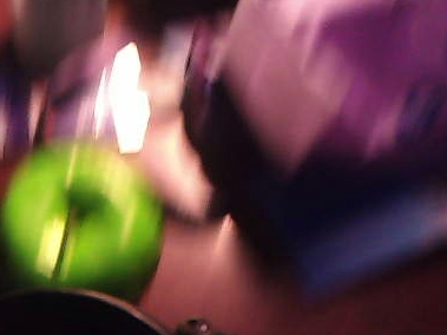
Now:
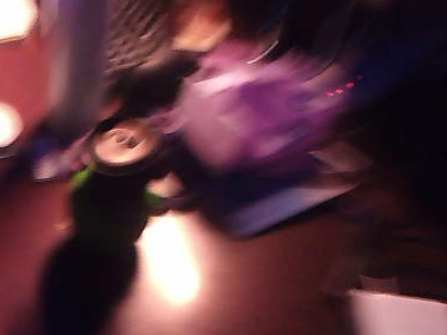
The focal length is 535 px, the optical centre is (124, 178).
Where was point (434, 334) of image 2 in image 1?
out of view
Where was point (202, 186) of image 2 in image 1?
[251, 189]
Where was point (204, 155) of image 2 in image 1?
[266, 133]
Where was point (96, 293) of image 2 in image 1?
out of view
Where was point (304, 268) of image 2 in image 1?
out of view
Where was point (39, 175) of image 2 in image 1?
out of view
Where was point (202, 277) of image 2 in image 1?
out of view
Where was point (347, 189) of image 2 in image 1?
out of view
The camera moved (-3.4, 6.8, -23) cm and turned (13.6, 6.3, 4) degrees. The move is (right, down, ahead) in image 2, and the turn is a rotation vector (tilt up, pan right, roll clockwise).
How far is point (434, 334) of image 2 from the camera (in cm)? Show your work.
Same point in image 1: out of view, so can't triangulate
Depth by eye ≈ 41.4 cm
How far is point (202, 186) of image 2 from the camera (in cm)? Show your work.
Same point in image 1: (251, 189)
Lens distortion: small
Corrected for the turn = (251, 189) rotated by (-13.6, -6.3, -4) degrees = (198, 310)
Shift in y = 310 - 186 = 124 px
Pixels from centre = 310 - 178 = 132 px
Depth = (focal length · move down - pixels from centre · move ahead) / shift = (535 · 6.8 - 132 · (-23)) / 124 = (3638 - (-3036)) / 124 = 6674 / 124 = 53.8 cm
